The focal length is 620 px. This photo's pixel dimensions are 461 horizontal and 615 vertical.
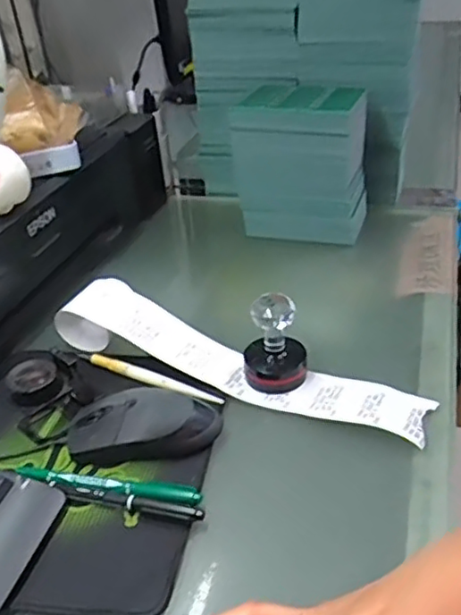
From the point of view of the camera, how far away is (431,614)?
0.270 meters

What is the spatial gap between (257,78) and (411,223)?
257mm

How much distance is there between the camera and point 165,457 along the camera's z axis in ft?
1.492

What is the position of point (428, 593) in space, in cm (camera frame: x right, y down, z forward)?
(9.3, 13.4, 27.7)

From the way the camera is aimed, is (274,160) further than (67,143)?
Yes

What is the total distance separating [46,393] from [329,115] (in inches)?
15.18

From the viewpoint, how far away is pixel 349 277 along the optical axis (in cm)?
71.2

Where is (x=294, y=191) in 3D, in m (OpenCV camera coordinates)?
(0.072, -0.127, 0.708)

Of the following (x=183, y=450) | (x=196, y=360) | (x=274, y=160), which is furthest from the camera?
(x=274, y=160)

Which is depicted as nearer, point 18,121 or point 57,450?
point 57,450

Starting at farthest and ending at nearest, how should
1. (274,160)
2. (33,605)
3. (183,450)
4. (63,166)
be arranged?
(274,160) → (63,166) → (183,450) → (33,605)

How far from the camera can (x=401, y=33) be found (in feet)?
2.352

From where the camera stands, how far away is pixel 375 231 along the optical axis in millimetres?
757

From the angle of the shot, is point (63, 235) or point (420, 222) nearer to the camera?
point (63, 235)

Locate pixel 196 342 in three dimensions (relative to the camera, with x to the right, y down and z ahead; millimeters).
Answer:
(-30, 33, 563)

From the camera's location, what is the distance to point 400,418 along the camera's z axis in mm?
468

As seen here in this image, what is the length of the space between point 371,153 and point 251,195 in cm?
15.8

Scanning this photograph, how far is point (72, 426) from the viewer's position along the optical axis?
478 mm

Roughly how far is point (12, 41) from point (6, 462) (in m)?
0.610

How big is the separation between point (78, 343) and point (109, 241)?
19.9 cm

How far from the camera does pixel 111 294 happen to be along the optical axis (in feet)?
1.892

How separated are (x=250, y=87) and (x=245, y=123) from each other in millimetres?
128

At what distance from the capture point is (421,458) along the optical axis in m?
0.442
